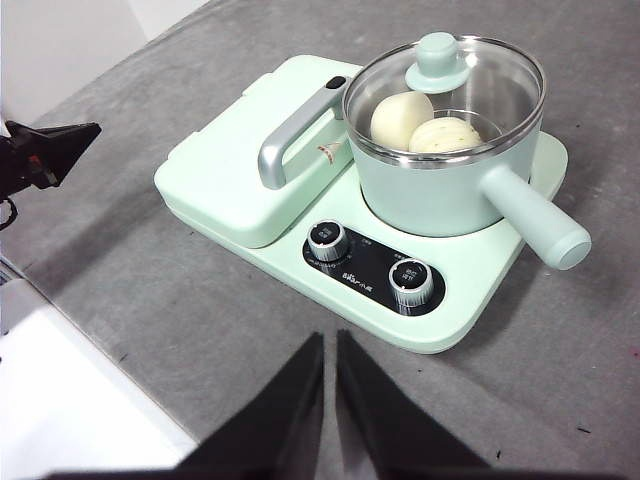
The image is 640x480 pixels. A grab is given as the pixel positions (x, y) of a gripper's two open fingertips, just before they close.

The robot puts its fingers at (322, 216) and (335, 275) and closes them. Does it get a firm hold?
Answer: Yes

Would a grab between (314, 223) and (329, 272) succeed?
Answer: Yes

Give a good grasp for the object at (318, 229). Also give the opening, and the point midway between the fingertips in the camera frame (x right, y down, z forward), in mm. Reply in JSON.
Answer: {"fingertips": [[307, 228], [353, 261]], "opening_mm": 61, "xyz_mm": [1, 5, 398]}

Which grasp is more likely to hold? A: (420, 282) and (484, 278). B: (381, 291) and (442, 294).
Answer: B

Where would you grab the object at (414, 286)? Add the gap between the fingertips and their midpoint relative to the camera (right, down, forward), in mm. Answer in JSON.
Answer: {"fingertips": [[378, 288], [446, 282]], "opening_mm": 53, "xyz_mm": [66, 37, 355]}

